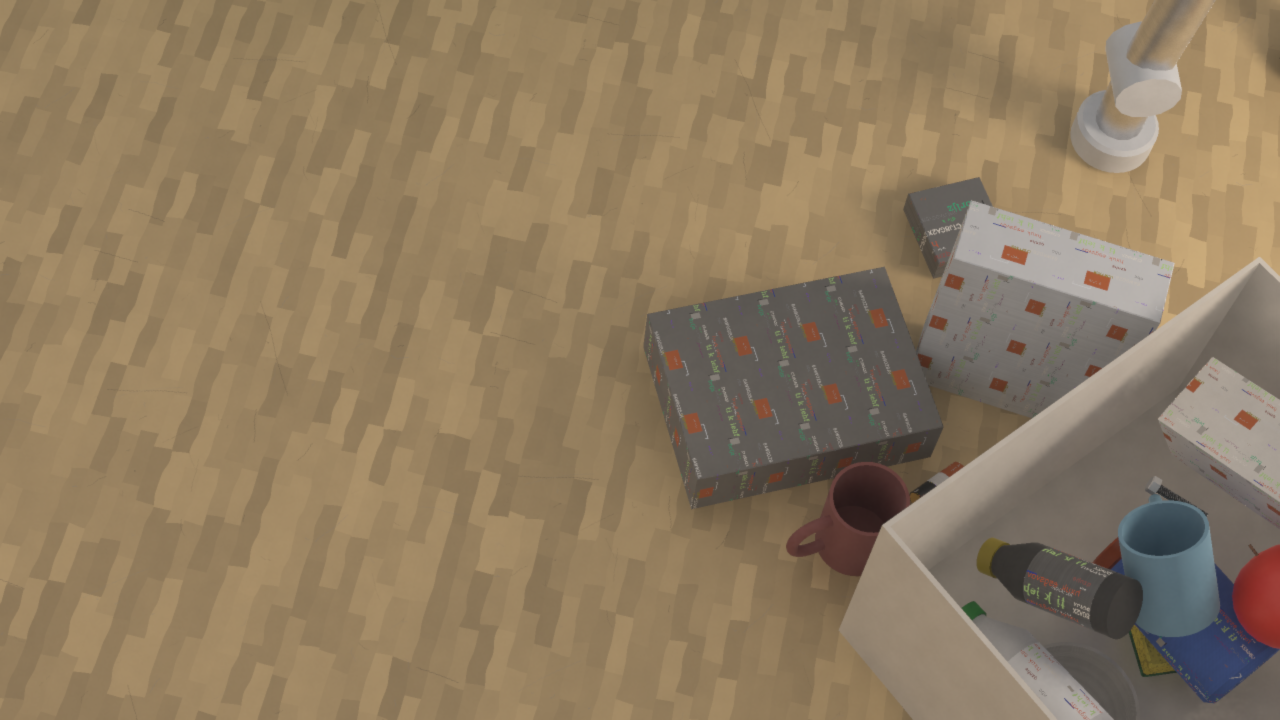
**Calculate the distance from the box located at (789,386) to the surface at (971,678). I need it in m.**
0.33

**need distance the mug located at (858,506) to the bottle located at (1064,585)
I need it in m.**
0.24

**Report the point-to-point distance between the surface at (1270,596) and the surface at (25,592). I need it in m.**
0.99

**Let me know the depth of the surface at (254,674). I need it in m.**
1.58

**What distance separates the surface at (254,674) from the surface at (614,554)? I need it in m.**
0.31

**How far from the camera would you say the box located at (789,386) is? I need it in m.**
1.67

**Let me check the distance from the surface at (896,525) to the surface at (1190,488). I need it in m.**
0.39

